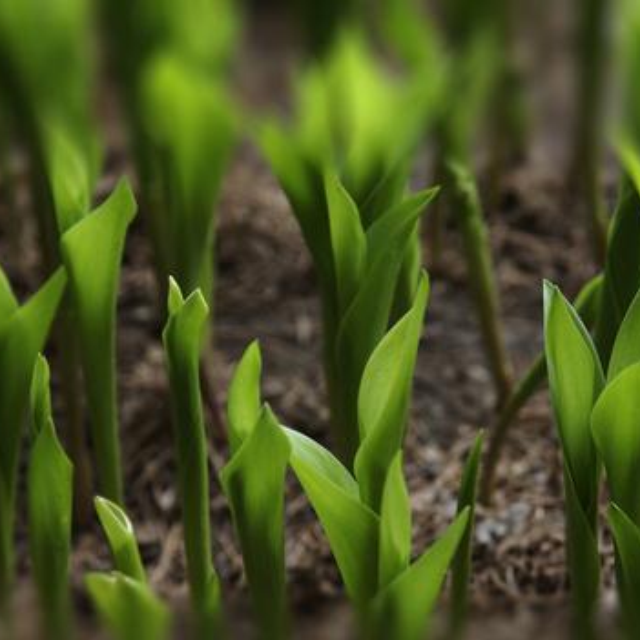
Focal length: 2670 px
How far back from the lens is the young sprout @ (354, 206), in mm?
about 701 mm
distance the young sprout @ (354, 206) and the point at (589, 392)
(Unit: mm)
about 80 mm
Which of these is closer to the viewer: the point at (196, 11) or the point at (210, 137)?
the point at (210, 137)
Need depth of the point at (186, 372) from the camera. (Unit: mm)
about 685 mm
